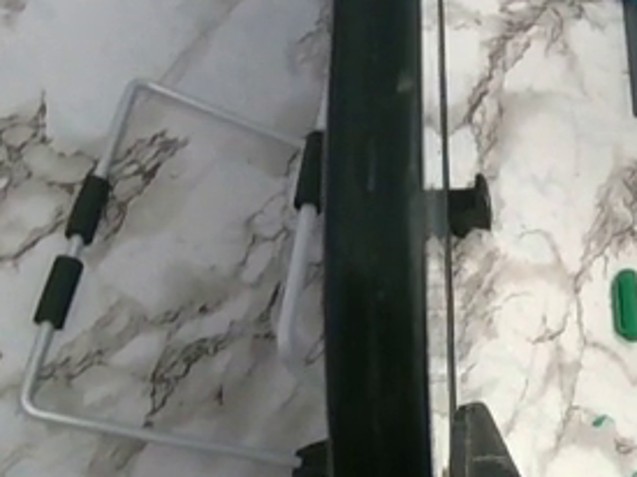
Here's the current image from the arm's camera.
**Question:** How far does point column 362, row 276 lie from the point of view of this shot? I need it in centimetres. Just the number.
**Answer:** 6

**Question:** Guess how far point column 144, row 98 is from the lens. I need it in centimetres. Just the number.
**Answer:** 41

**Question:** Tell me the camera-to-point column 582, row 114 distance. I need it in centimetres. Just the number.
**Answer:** 55

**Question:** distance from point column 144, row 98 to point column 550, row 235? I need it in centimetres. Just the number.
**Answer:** 22

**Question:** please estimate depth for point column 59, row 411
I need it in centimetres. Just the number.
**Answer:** 33

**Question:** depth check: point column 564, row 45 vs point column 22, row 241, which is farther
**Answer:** point column 564, row 45

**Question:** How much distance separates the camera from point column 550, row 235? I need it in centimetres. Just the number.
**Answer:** 49

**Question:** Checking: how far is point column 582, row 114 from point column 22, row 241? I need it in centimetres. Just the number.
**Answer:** 34

